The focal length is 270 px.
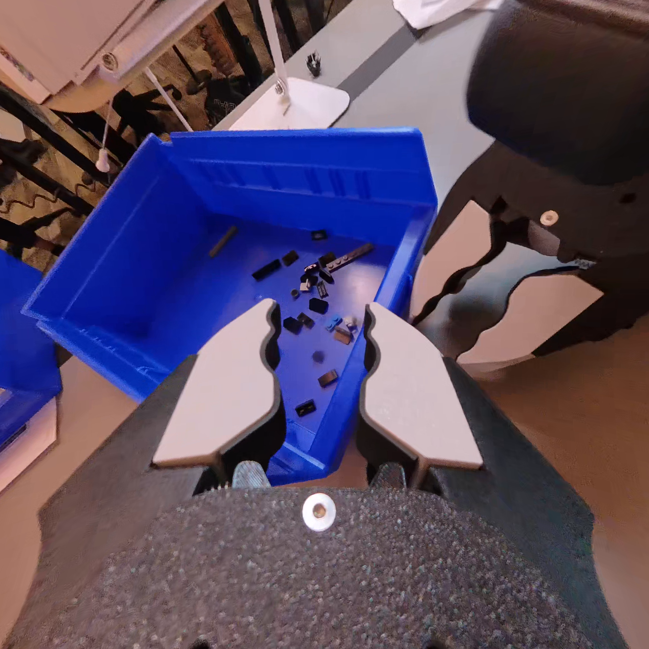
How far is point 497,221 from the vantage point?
14.1 cm

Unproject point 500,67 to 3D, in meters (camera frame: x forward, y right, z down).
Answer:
(0.052, 0.034, -0.049)

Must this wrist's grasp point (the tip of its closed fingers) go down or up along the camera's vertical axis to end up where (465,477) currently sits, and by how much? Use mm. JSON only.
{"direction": "down", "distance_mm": 43}

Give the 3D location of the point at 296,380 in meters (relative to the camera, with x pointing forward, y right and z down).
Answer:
(0.241, -0.025, 0.049)

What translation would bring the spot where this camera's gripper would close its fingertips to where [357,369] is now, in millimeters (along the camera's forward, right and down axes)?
(33, 22, 38)

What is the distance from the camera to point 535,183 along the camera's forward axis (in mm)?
119

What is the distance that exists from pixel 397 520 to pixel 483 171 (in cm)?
15.7

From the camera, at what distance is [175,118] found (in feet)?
6.67

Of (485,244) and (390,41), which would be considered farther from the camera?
(390,41)

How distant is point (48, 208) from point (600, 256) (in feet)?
11.14

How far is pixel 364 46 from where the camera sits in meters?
0.39

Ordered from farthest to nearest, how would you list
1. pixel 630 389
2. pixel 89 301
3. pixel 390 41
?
pixel 390 41, pixel 89 301, pixel 630 389

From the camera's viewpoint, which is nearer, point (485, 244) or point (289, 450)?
point (485, 244)

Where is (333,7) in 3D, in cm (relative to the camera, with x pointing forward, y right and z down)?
(193.1, 6.1, -224.7)

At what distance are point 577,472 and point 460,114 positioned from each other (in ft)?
1.10

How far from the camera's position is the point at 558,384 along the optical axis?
180mm

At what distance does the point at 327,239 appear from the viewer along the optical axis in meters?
0.28

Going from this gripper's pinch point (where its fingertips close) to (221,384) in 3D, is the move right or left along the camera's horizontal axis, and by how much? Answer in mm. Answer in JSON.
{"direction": "left", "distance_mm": 29}

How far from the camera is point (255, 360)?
0.290ft

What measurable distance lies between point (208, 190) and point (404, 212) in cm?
23.2

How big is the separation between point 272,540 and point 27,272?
2.018 feet

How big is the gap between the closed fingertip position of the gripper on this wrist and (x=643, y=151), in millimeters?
114

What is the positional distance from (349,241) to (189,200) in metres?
0.20

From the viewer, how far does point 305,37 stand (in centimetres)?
190.8

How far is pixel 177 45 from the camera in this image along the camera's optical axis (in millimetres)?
2599

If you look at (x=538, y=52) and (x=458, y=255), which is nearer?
(x=538, y=52)

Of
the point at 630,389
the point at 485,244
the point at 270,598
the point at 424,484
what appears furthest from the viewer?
the point at 630,389
